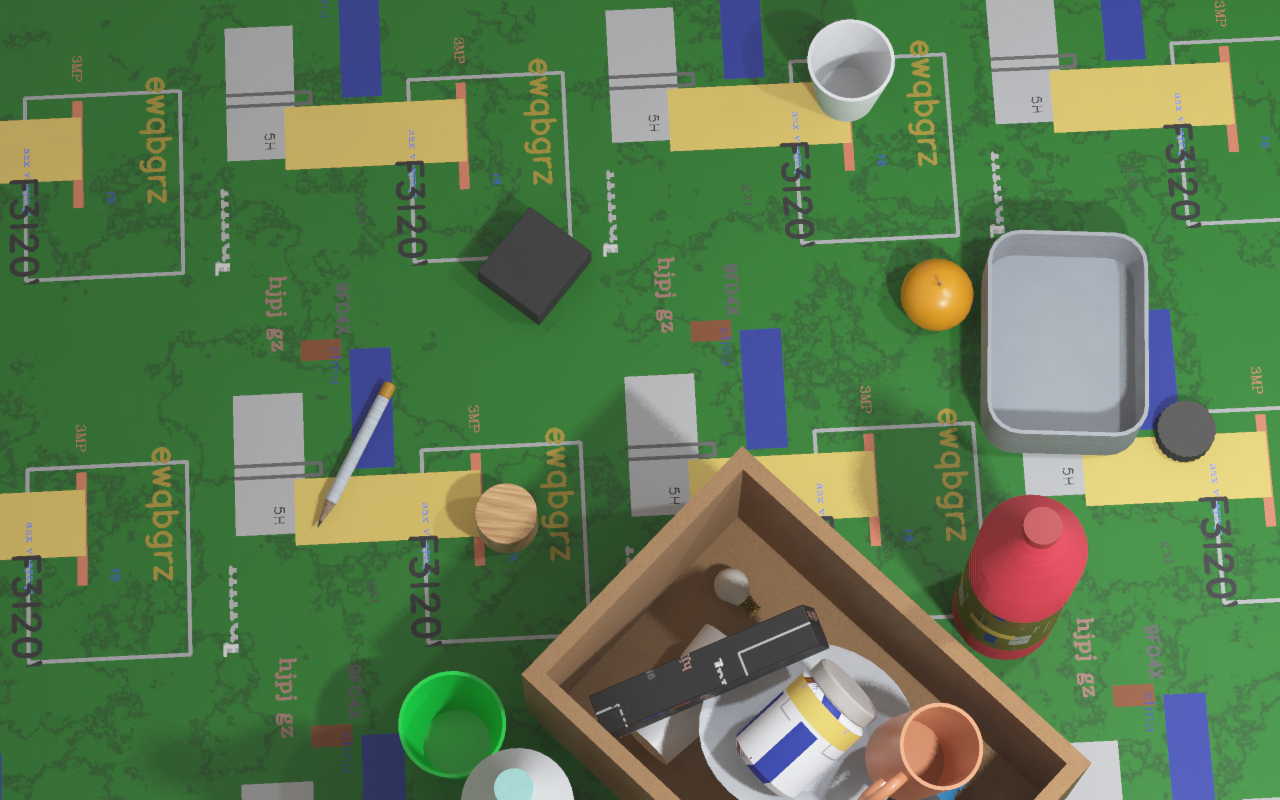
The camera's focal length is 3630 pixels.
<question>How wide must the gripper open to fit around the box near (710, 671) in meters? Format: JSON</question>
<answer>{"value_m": 0.04}</answer>
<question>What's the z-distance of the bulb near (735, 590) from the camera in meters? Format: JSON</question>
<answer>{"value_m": 3.07}</answer>
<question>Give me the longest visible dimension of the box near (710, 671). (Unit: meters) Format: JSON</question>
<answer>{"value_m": 0.20}</answer>
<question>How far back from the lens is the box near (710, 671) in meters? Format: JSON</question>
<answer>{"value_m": 2.94}</answer>
